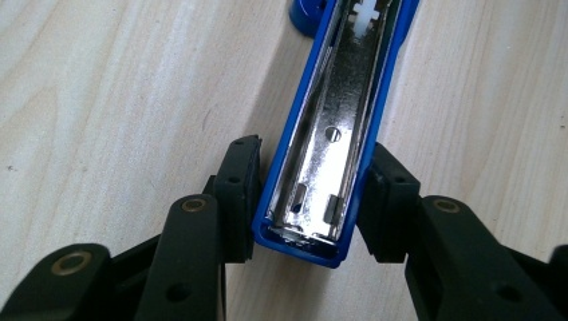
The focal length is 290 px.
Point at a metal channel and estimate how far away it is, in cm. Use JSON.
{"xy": [316, 179], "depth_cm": 7.7}
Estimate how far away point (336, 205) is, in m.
0.075
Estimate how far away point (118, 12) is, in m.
0.117
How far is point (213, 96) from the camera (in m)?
0.116
